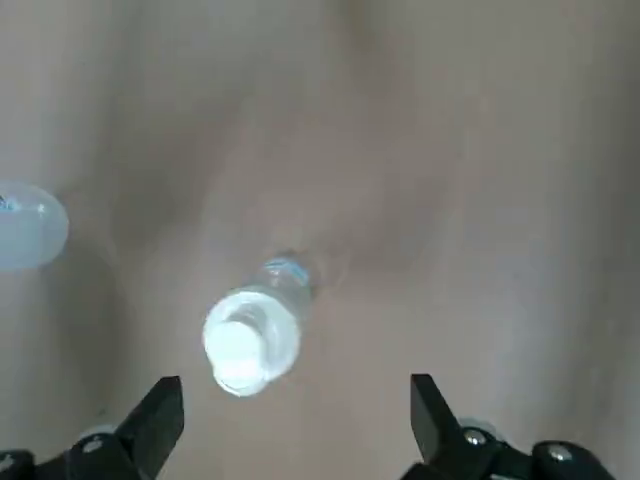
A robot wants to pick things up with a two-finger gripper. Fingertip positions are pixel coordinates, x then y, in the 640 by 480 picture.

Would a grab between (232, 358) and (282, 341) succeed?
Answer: No

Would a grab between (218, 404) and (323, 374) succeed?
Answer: No

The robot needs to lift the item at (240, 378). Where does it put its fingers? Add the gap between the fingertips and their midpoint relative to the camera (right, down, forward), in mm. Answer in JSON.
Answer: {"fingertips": [[194, 350], [315, 338]], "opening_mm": 88, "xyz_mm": [-47, 73, 276]}

